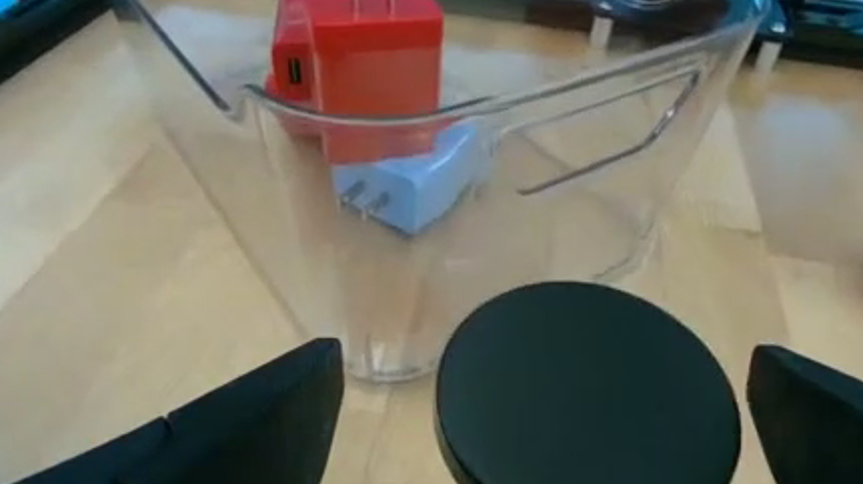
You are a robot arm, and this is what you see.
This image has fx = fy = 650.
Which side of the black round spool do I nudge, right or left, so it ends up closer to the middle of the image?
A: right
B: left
A
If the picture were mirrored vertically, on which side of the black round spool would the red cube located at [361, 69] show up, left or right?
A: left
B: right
A
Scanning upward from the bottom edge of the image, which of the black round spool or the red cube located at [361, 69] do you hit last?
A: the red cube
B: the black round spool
A
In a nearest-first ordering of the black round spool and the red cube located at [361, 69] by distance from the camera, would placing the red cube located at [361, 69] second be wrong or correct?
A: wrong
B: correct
B
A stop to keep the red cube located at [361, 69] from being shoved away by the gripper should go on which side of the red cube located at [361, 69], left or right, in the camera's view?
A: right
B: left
B
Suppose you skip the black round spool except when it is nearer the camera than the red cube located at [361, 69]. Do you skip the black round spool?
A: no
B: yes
A
